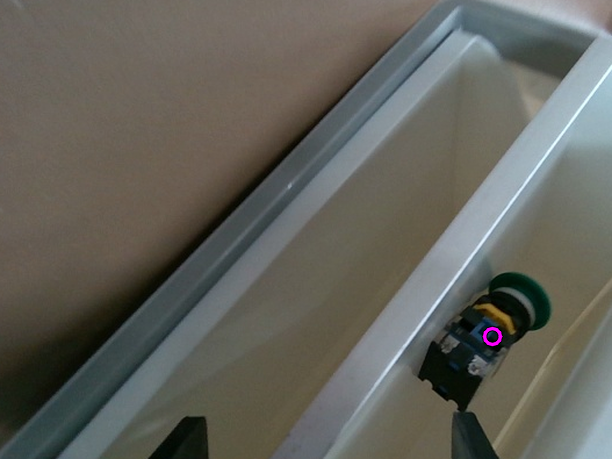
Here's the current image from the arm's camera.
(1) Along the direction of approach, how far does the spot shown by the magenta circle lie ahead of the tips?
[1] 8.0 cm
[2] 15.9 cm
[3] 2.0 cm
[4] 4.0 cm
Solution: [4]
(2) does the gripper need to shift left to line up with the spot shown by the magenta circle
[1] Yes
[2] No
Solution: [2]
